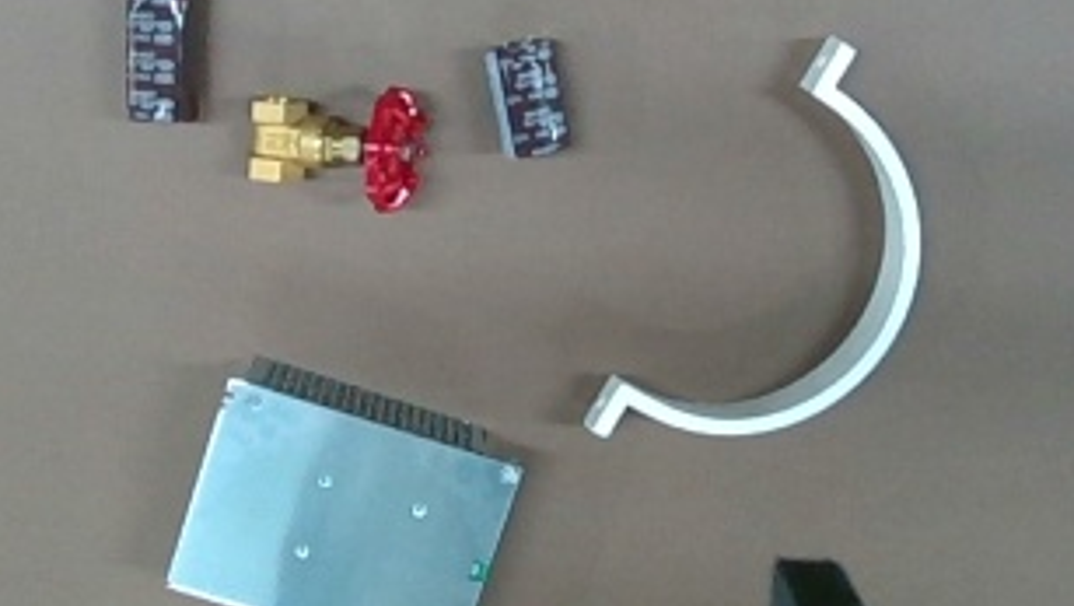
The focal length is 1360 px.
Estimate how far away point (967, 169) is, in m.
0.597
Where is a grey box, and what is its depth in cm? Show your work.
Pixel: (348, 516)
Opposite edges: (204, 468), (494, 559)
Size in pixels = sqrt((494 - 204)^2 + (559 - 468)^2) = 304 px
True size: about 12.9 cm
Depth = focal length * true size / size in pixels = 1360 * 12.9 / 304 = 57.7 cm
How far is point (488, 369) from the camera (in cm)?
60.6
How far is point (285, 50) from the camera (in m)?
0.588
